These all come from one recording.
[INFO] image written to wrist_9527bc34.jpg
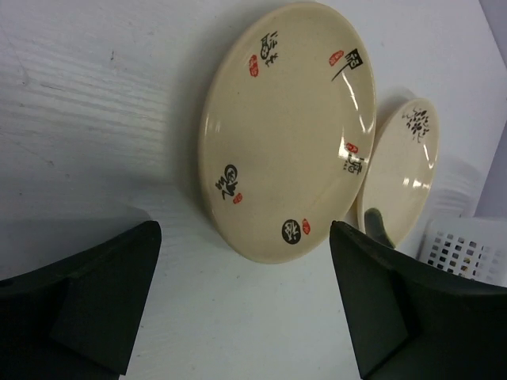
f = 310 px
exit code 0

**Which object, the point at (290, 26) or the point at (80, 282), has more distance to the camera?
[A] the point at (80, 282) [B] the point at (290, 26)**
[B] the point at (290, 26)

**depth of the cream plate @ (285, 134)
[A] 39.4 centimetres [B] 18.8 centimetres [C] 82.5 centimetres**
[B] 18.8 centimetres

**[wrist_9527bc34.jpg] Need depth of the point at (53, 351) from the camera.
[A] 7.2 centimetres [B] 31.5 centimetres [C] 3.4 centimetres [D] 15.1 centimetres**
[A] 7.2 centimetres

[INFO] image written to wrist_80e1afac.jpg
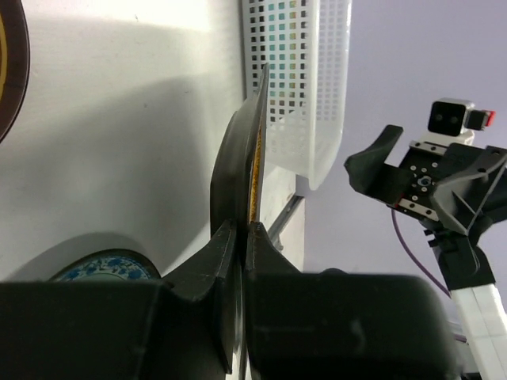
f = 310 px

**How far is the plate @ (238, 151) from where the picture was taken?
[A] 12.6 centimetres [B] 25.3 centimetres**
[A] 12.6 centimetres

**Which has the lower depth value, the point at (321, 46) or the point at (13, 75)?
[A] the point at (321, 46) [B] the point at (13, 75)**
[B] the point at (13, 75)

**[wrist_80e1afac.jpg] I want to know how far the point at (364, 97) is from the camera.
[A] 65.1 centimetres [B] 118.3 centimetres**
[A] 65.1 centimetres

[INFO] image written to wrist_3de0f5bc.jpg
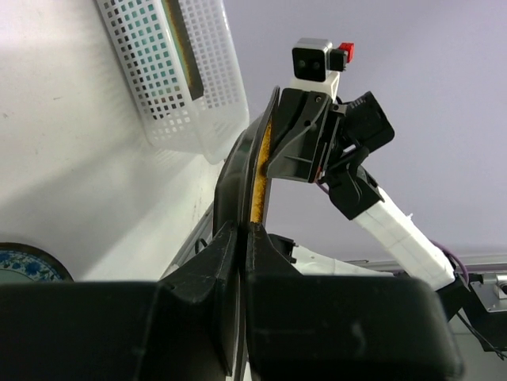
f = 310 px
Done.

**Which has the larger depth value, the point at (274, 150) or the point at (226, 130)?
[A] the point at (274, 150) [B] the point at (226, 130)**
[B] the point at (226, 130)

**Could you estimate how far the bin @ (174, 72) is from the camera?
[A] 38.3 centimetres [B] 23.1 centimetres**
[A] 38.3 centimetres

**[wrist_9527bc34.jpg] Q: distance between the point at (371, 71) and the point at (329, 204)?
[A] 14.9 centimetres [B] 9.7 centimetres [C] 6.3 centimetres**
[B] 9.7 centimetres

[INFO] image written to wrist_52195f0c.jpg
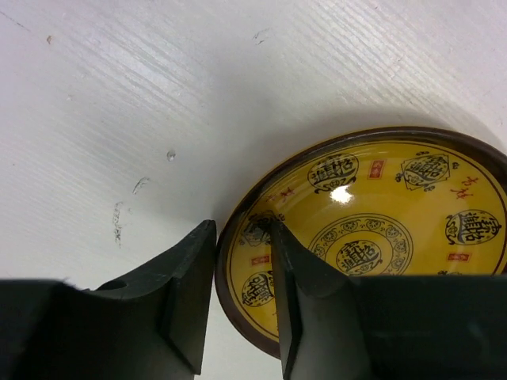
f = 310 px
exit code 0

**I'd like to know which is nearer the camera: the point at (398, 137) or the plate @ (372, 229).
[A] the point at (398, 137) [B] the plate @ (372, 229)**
[A] the point at (398, 137)

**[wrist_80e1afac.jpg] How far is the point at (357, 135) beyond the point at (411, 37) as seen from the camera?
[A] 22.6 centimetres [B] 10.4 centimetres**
[B] 10.4 centimetres

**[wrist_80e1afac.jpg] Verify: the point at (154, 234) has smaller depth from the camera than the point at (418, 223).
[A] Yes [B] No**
[A] Yes

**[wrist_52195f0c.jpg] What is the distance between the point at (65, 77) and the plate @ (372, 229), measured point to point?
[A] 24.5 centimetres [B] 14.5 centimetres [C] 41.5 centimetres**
[B] 14.5 centimetres

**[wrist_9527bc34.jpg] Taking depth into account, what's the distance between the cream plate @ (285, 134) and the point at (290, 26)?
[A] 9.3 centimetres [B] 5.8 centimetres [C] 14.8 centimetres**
[B] 5.8 centimetres

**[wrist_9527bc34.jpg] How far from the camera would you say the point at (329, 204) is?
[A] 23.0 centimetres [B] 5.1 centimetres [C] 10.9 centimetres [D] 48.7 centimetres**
[A] 23.0 centimetres

